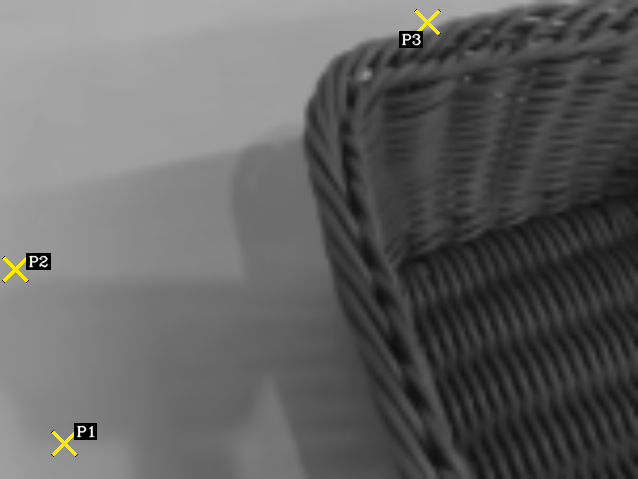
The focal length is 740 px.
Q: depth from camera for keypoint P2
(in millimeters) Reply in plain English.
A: The z-distance from the camera to keypoint P2 is 221 mm.
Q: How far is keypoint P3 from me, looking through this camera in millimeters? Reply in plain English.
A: From the lens, keypoint P3 is about 297 mm away.
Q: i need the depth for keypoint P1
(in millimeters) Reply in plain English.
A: The estimated depth of keypoint P1 from the camera is 201 mm.
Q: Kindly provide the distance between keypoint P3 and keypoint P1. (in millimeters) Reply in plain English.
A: Taking depth into account, keypoint P3 and keypoint P1 are 205 mm apart.
